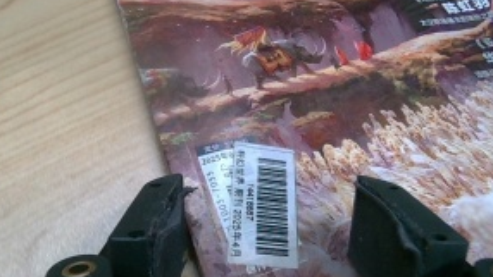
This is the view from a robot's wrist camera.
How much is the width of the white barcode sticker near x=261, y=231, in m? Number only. 0.017
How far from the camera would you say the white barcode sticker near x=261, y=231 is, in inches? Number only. 3.7
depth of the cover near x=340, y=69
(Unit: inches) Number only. 5.7
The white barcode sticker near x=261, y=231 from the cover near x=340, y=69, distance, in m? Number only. 0.083
